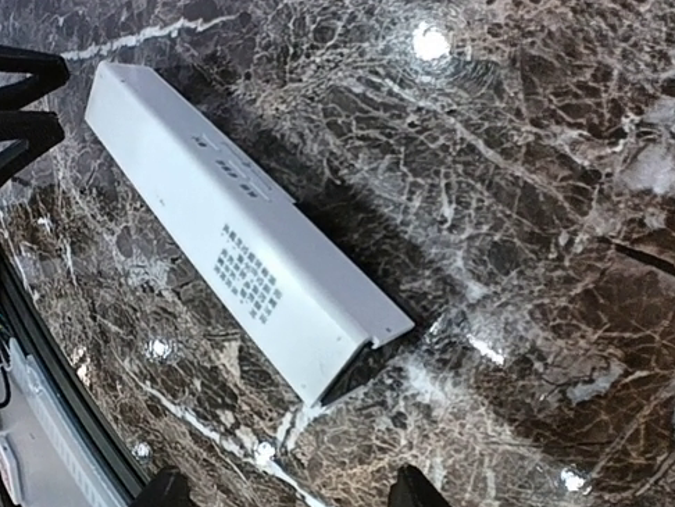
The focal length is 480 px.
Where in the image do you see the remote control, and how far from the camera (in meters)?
(247,240), 0.122 meters

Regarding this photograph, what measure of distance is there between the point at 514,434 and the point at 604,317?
0.038 meters

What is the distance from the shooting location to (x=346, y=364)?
0.108 meters

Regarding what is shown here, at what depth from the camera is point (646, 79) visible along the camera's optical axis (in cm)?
8.3

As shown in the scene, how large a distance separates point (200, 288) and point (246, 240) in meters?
0.067

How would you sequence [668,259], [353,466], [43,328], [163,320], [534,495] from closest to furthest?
[668,259]
[534,495]
[353,466]
[163,320]
[43,328]

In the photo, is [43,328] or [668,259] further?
[43,328]

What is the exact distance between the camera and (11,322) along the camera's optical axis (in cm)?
38.1

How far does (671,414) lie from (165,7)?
220 mm

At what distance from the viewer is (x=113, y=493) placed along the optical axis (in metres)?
0.275

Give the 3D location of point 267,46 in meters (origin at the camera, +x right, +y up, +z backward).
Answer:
(-0.022, 0.067, -0.142)

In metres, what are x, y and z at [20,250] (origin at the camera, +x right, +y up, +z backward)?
(-0.261, 0.002, -0.332)

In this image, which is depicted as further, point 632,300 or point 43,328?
point 43,328

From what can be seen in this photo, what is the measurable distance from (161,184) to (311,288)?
2.63 inches

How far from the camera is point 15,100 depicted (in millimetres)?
183

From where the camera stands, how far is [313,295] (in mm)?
112

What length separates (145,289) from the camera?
206 mm

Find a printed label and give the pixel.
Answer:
(247, 278)

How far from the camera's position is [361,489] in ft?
0.476
